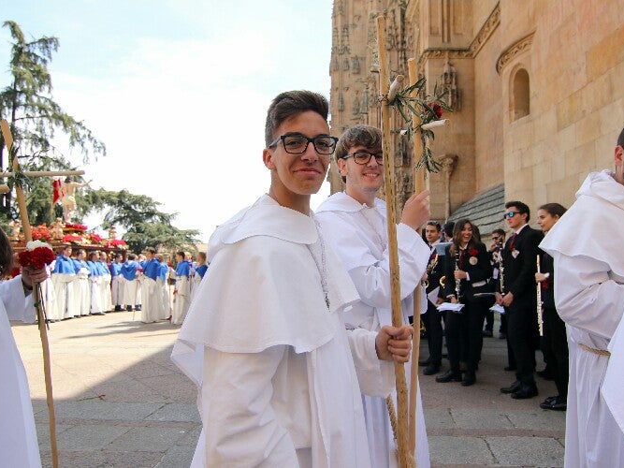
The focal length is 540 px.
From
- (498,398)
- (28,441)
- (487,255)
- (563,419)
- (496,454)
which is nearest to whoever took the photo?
(28,441)

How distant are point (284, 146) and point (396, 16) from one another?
2803 cm

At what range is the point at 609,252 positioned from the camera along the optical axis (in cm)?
260

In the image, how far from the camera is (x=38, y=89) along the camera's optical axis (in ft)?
92.5

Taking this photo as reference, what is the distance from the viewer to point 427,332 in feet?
28.8

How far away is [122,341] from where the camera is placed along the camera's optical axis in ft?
37.4

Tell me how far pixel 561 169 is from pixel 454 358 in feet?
10.9

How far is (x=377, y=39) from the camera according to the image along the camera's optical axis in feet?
6.34

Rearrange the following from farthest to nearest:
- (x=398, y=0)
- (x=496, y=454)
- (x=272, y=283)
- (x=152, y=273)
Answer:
(x=398, y=0) → (x=152, y=273) → (x=496, y=454) → (x=272, y=283)

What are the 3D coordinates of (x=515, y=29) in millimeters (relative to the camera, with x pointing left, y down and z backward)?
(-3774, -3800, -10046)

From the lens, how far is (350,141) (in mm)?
2800

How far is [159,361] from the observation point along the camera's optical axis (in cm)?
850

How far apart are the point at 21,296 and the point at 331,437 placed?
2.00 m

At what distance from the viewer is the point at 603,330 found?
253 centimetres

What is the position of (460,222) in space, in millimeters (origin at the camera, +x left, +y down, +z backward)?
(-1918, -151, -6972)

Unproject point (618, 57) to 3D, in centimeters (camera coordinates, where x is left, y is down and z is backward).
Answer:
(-364, -209, -640)

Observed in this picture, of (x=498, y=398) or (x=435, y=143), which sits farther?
(x=435, y=143)

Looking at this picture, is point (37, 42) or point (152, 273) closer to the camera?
point (152, 273)

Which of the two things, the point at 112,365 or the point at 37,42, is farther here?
the point at 37,42

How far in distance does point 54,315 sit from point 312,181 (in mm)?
16942

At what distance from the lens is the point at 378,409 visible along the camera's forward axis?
2.54m

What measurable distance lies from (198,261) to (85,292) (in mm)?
5827

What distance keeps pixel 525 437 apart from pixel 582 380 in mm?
1848
